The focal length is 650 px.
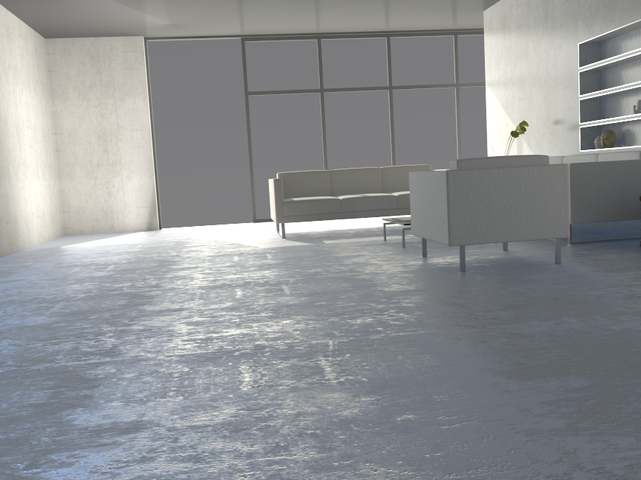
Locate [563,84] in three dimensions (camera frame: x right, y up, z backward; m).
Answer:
(2.34, 1.50, -6.30)

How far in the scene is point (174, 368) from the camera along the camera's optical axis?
2164 millimetres

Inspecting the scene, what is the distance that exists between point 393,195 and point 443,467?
5.34 m

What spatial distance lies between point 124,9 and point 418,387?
254 inches

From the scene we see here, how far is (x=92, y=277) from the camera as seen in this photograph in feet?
14.6

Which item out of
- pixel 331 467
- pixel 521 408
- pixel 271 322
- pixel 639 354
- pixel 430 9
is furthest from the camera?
pixel 430 9

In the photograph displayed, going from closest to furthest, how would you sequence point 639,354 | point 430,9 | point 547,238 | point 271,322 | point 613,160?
point 639,354 < point 271,322 < point 547,238 < point 613,160 < point 430,9

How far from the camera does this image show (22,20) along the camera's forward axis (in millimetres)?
7257

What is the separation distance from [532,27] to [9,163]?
5.54m

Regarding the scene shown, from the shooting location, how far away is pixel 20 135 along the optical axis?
274 inches

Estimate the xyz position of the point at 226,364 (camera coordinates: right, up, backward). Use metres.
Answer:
(-0.31, -0.42, -2.17)

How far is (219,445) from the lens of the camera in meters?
1.52

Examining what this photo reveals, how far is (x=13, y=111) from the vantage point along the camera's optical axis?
678 cm

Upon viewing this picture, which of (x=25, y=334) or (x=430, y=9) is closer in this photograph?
(x=25, y=334)

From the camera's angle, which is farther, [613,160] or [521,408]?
[613,160]

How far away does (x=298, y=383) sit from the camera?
1.94 m

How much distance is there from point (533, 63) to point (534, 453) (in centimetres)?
621

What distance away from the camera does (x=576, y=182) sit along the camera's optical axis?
185 inches

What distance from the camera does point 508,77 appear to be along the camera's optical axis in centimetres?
749

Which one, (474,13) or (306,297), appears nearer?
(306,297)

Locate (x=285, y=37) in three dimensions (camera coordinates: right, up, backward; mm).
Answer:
(-470, 2724, -8770)

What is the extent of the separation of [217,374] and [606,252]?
3.11m

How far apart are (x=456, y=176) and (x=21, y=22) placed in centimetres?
579
